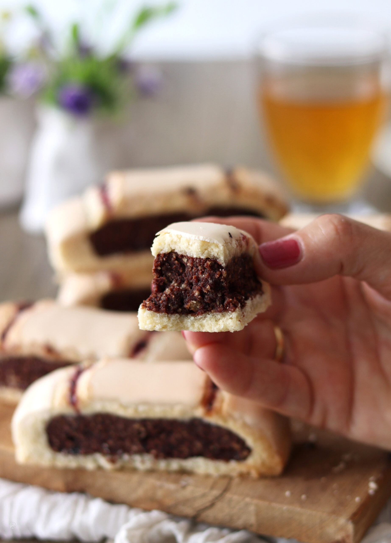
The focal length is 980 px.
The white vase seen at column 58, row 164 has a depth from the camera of 25.1 in.
